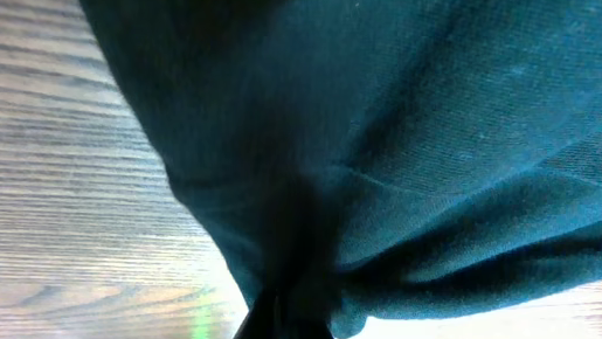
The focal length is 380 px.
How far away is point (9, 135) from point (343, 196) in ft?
0.28

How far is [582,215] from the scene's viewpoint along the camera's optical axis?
0.13 m

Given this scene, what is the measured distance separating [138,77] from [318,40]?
38mm

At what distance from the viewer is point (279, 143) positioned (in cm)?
9.6

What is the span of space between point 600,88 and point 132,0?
0.10m

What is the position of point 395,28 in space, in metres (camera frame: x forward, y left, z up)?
(0.075, -0.018, 0.028)

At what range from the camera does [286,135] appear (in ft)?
0.31

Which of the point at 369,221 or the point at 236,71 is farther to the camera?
the point at 369,221

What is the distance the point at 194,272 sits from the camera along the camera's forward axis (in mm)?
147

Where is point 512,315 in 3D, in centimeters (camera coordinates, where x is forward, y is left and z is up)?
(21.2, -11.6, -8.0)

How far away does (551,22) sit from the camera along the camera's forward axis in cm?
7.4

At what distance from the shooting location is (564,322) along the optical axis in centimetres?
22.9

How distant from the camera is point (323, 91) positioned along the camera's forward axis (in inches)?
3.38

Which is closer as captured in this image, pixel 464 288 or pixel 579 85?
pixel 579 85

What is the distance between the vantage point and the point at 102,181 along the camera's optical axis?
0.10 metres

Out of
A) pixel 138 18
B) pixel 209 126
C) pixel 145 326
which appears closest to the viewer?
pixel 138 18

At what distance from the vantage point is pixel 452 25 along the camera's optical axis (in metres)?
0.07

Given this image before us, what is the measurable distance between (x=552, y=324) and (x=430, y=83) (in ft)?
0.73

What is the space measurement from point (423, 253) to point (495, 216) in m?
0.03

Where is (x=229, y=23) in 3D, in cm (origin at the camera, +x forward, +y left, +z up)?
(7.0, 1.3, 2.7)

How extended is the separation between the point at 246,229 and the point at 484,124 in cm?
6.9

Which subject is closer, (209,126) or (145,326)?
(209,126)

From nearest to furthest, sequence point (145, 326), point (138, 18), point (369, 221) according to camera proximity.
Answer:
point (138, 18) < point (369, 221) < point (145, 326)
